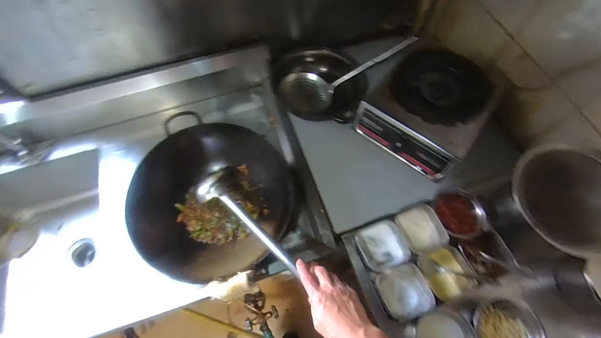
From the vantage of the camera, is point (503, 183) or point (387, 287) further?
point (503, 183)

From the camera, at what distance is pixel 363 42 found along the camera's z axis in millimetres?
1074

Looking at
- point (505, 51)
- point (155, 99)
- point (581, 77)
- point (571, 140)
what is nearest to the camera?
point (581, 77)

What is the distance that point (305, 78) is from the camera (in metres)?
0.891

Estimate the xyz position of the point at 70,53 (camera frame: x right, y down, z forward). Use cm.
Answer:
(-57.2, -28.8, 70.6)

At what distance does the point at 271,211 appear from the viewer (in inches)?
29.03

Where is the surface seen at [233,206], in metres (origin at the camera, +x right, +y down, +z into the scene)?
(-0.160, 0.090, 0.675)

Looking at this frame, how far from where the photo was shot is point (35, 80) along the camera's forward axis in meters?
0.764

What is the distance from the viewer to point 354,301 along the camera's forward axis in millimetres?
486

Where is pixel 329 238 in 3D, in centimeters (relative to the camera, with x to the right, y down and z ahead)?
(7.7, 18.2, 74.3)

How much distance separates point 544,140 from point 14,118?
153.9cm

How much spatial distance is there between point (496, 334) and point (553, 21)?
73.6 cm

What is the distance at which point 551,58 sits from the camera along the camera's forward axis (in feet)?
2.302

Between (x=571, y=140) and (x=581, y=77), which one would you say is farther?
(x=571, y=140)

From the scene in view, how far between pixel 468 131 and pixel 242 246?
654 mm

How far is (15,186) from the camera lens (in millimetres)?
927

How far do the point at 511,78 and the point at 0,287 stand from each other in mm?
1692

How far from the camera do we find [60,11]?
627 millimetres

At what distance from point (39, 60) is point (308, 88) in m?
0.702

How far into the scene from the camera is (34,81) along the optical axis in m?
0.764

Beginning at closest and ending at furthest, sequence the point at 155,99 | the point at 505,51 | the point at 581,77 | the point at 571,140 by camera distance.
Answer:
the point at 581,77 → the point at 571,140 → the point at 505,51 → the point at 155,99

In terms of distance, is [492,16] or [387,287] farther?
[492,16]

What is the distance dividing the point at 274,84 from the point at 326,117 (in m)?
0.193
